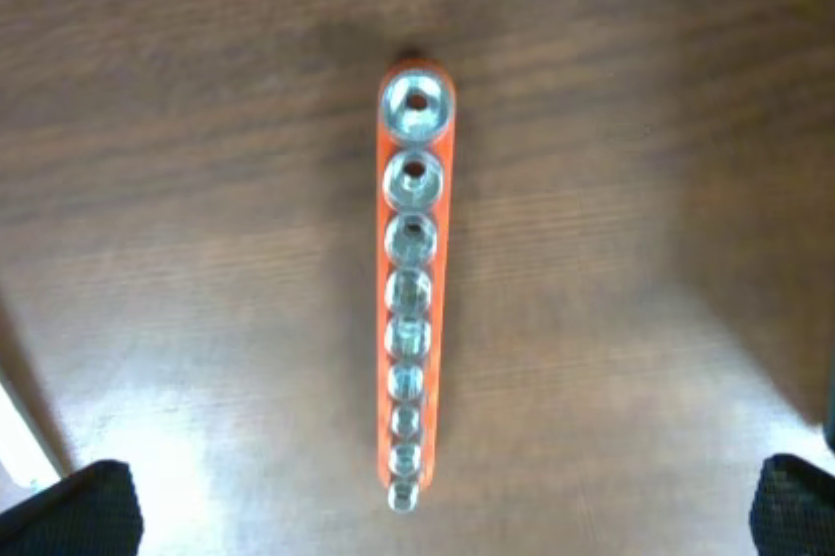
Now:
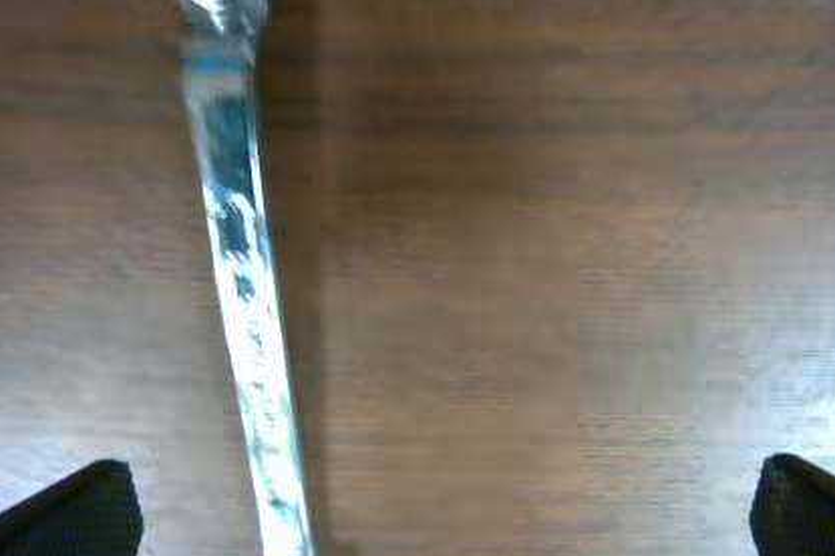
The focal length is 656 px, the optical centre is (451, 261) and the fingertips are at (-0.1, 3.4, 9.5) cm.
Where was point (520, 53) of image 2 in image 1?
[78, 157]
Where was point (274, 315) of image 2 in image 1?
out of view
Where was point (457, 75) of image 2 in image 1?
[44, 178]
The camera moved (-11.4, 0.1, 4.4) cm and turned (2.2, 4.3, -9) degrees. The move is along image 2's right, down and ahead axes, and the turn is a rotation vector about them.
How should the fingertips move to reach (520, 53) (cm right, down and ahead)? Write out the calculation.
In image 1: (78, 157)
Lens distortion: small
Corrected for the turn = (78, 157) rotated by (-2.2, -4.3, 9) degrees = (33, 115)
Shift in x = 33 − 520 = -487 px
Pixels from centre = 33 − 451 = -418 px
Depth = (focal length × move right − pixels from centre × move ahead) / shift = (656 × (-11.4) − (-418) × 4.4) / (-487) = (-7478.4 − (-1839.2)) / (-487) = -5639.2 / (-487) = 11.6 cm
Right of the camera = (x − centre x) × depth / focal length = (520 − 451) × 11.6 / 656 = 1.2 cm
Down from the camera = (y − centre y) × depth / focal length = (53 − 261) × 11.6 / 656 = -3.7 cm
Offset = (right, down, depth) − fingertips = (1.2, -3.7, 11.6) − (-0.1, 3.4, 9.5) = (1.3, -7.1, 2.1) cm
Between the fingers? no
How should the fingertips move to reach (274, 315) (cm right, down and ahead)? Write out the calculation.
In image 1: out of view, so can't triangulate
Depth ≈ 12.1 cm
Right of the camera = (x − centre x) × depth / focal length = (274 − 451) × 12.1 / 656 = -3.3 cm
Down from the camera = (y − centre y) × depth / focal length = (315 − 261) × 12.1 / 656 = 1.0 cm
Offset = (right, down, depth) − fingertips = (-3.3, 1.0, 12.1) − (-0.1, 3.4, 9.5) = (-3.2, -2.4, 2.6) cm
Between the fingers? no
